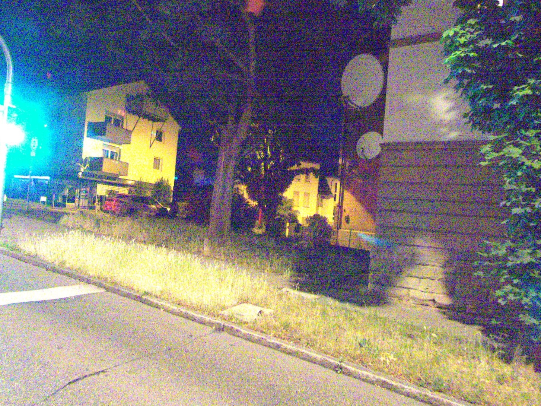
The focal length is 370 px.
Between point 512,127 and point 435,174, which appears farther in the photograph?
point 435,174

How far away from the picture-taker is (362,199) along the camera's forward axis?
2125cm

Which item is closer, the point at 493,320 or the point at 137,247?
the point at 493,320

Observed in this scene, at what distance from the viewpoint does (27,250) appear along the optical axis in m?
7.11

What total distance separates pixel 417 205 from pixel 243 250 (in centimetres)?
517

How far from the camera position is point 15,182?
32772mm

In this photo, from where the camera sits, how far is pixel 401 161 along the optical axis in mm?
7347

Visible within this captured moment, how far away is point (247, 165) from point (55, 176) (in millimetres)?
17197

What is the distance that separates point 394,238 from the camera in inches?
287

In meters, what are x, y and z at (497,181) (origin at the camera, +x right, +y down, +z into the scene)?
(3.90, -0.36, 6.61)

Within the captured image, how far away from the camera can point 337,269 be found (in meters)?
9.52

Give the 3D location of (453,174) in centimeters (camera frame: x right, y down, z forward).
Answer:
(330, -50, 692)

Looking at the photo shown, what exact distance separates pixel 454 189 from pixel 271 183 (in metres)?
15.3

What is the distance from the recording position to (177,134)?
124 feet

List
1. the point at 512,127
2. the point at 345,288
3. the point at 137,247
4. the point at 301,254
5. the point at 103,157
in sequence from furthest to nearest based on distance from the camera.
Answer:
1. the point at 103,157
2. the point at 301,254
3. the point at 137,247
4. the point at 345,288
5. the point at 512,127

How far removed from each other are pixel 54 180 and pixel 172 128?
12262 millimetres

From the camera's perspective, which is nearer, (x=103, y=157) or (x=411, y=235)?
(x=411, y=235)

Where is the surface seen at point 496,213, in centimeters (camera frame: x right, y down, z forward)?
(385, 19, 657)

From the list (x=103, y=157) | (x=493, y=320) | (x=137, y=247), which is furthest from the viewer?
(x=103, y=157)

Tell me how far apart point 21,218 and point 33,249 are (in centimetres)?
717

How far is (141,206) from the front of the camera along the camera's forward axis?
21.9 metres

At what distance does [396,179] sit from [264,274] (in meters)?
3.38

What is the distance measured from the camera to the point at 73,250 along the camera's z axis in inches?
267
